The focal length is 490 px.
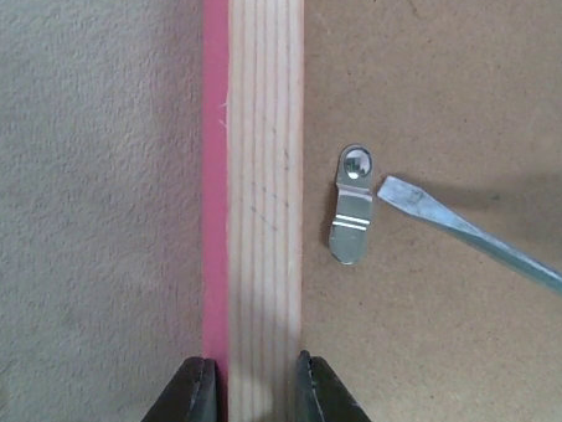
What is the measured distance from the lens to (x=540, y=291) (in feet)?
0.40

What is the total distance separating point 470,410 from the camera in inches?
4.59

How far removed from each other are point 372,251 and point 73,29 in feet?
0.24

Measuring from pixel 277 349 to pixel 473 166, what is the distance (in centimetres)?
6.2

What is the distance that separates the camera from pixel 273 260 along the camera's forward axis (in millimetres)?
85

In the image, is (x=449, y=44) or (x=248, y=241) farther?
(x=449, y=44)

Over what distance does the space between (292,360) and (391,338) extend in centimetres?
3.0

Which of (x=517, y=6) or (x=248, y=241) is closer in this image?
(x=248, y=241)

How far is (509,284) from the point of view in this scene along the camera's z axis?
0.12 metres

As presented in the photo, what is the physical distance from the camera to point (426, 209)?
0.354 ft

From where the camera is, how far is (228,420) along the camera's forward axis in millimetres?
83

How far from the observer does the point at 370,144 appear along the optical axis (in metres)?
0.10

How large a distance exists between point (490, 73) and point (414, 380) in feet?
0.23

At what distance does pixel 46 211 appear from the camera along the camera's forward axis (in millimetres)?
88

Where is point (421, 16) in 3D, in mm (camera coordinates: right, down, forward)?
(30, -41, 105)

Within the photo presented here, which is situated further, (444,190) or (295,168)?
(444,190)

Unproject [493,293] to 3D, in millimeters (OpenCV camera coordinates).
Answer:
(50, 19, 117)

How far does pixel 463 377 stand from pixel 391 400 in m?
0.02

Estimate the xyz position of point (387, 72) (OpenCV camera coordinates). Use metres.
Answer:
(0.022, -0.029, 0.103)

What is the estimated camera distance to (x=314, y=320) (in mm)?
99

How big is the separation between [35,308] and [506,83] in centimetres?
11.3
